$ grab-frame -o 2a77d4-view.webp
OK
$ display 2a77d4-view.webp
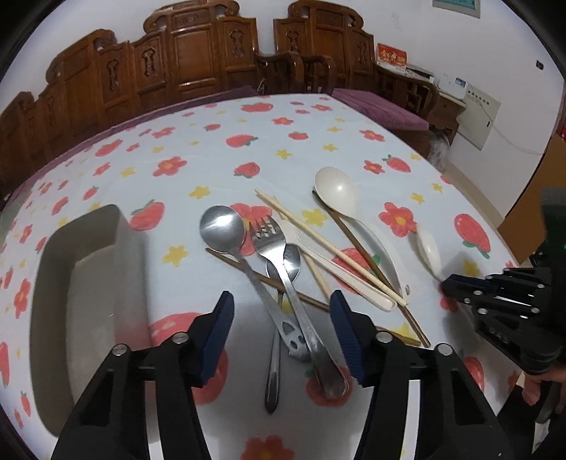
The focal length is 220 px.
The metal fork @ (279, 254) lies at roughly 17.8 cm from the camera.
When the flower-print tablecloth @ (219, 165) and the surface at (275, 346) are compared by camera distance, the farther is the flower-print tablecloth @ (219, 165).
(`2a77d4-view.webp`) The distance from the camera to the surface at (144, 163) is 29.9 cm.
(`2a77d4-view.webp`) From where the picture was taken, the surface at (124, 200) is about 24.3 cm away.
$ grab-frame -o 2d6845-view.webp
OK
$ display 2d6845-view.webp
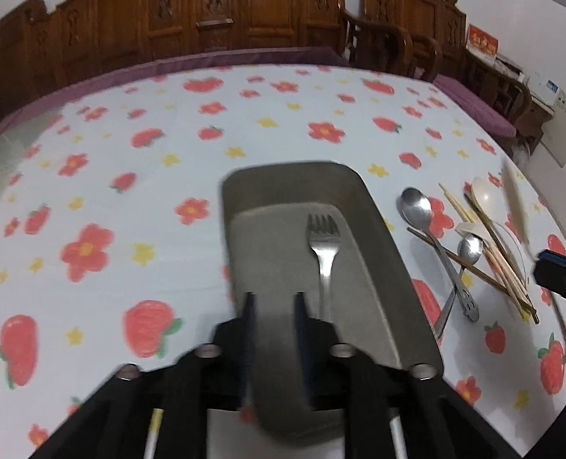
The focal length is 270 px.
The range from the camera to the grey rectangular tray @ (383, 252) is 19.8 cm.
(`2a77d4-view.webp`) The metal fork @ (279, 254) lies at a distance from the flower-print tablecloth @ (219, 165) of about 18.1 cm.
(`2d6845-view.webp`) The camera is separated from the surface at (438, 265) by 23.8 cm.
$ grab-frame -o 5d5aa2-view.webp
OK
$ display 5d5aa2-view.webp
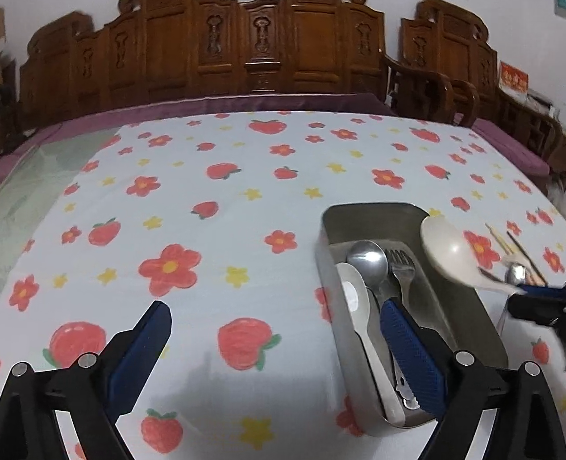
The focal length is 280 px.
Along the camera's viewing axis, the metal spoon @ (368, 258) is 25.0 cm out.
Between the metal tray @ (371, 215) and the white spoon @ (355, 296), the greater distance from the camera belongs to the metal tray.
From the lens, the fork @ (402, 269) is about 25.1 cm away.
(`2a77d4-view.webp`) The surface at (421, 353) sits 6.4 cm from the camera.
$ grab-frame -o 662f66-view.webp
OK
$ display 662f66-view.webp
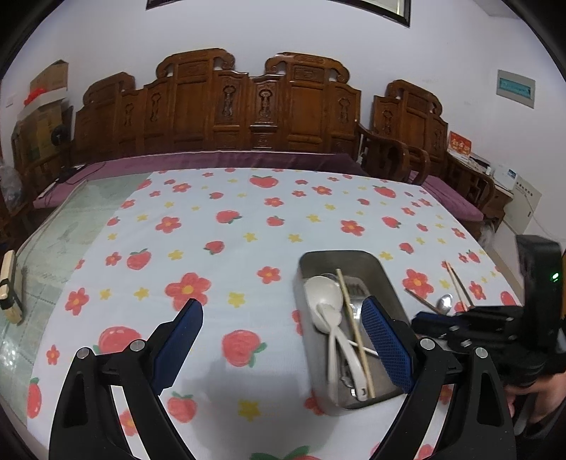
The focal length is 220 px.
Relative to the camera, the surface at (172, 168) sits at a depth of 92.5 cm.
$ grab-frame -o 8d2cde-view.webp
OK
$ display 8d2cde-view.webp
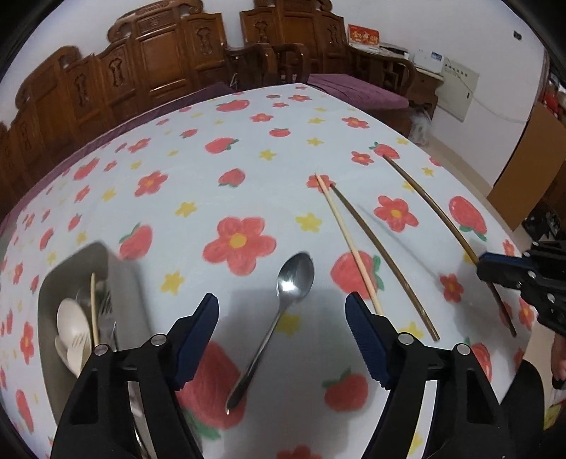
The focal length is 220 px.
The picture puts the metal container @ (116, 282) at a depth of 13.2 cm.
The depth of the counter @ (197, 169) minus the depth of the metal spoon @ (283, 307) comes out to 10.8 cm.
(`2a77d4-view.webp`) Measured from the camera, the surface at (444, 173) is 130.2 cm away.
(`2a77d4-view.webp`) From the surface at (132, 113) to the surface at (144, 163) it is 93.8 cm.
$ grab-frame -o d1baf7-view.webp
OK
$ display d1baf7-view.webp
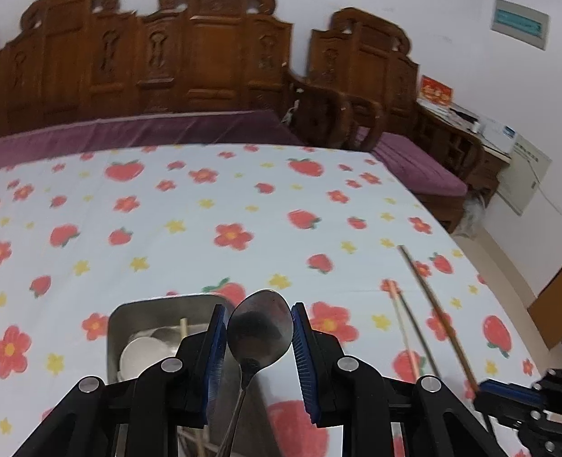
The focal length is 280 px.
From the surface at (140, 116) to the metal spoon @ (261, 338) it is 119.8 cm.
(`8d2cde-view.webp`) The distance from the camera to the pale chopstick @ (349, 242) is 20.4 cm.
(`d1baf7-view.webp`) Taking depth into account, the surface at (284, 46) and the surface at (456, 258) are 113.3 cm apart.
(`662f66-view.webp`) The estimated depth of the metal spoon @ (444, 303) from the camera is 27.9 cm.
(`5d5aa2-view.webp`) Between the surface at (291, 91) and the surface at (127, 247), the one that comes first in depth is the surface at (127, 247).
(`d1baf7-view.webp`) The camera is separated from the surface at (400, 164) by 98.4 cm.
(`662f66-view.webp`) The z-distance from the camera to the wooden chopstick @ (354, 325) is 24.7 cm.
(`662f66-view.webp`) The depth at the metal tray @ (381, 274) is 28.4 cm.
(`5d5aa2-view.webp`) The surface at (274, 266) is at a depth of 27.6 cm.
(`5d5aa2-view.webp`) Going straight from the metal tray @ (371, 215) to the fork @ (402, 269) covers 6.5 cm.
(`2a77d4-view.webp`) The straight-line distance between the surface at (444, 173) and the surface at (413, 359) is 182.8 cm.
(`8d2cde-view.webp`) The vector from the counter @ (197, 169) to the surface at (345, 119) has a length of 30.1 cm.
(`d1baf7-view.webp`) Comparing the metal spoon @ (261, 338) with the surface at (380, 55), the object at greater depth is the surface at (380, 55).
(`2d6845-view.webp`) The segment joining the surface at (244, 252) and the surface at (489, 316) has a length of 26.1 cm.
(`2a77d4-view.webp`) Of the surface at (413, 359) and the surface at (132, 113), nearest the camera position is the surface at (413, 359).
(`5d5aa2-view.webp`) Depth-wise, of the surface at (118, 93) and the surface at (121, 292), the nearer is the surface at (121, 292).
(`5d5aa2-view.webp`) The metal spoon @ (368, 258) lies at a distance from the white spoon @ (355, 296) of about 4.1 cm.
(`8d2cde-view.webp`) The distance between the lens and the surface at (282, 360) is 14.7 cm.
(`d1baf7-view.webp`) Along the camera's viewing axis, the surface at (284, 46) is 108.6 cm out.
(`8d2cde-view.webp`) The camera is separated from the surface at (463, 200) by 25.0 cm.
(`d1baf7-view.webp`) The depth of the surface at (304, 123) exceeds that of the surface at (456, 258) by 51.4 cm.
